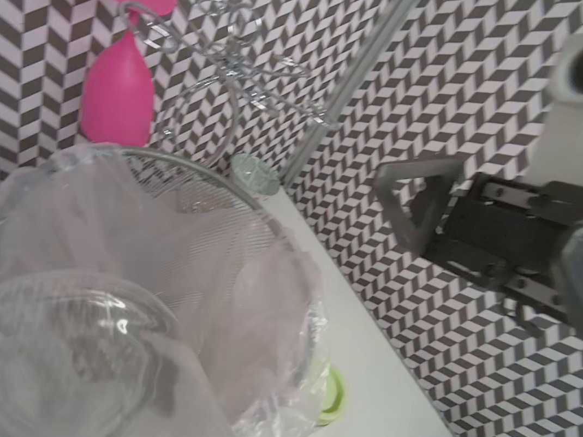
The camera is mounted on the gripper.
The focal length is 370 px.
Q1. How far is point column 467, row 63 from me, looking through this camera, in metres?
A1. 0.702 metres

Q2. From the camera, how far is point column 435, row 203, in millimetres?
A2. 274 millimetres

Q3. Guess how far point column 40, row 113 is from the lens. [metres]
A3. 0.451 metres

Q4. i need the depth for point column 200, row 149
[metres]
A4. 0.699 metres

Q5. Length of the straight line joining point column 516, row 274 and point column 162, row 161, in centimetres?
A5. 26.8 centimetres

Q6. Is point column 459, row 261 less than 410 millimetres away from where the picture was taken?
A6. yes

